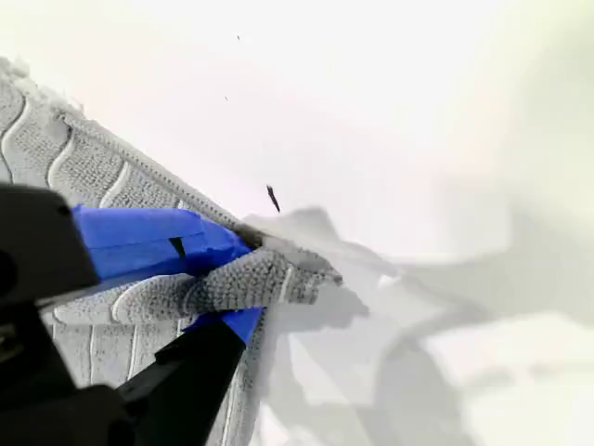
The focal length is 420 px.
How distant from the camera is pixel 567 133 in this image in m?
0.115

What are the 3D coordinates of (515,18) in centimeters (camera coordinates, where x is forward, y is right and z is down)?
(11.5, 5.9, -5.6)

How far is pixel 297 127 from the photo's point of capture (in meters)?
0.143

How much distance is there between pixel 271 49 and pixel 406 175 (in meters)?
0.062

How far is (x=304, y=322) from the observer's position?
155 mm

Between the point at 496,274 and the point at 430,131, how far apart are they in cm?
4.8

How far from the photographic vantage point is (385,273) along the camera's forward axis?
141mm

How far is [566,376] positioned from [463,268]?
0.043 meters

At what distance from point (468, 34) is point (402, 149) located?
36 millimetres

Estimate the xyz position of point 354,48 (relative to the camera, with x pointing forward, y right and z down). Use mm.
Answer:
(132, 17, -55)

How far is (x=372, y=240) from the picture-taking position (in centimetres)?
14.0

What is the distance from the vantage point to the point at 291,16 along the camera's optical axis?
0.138 meters

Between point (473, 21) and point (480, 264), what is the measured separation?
7.1 cm

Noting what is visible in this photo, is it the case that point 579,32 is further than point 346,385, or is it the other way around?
point 346,385

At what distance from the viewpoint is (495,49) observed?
118mm

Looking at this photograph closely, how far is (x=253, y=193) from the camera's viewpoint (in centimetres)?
15.3

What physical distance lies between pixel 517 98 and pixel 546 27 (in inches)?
0.75

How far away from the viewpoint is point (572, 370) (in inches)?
4.93

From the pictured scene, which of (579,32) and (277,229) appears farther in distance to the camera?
(277,229)

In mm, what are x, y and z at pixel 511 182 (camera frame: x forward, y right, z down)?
(123, 61, -12)
